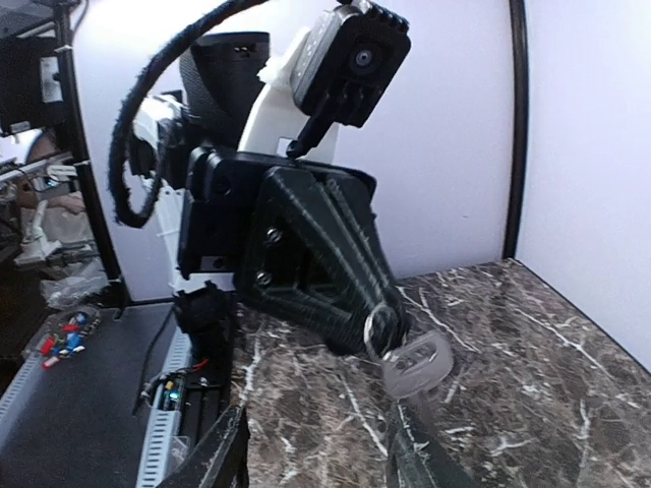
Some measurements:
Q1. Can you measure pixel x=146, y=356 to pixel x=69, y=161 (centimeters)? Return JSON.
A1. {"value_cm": 44.4}

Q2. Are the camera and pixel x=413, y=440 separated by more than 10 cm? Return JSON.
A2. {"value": false}

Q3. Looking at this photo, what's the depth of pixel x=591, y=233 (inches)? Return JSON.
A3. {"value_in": 22.5}

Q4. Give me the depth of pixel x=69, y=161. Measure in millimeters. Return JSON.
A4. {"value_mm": 607}

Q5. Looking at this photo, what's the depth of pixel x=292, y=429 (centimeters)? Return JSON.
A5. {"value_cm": 44.3}

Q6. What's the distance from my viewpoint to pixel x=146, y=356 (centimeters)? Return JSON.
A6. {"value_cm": 59.4}

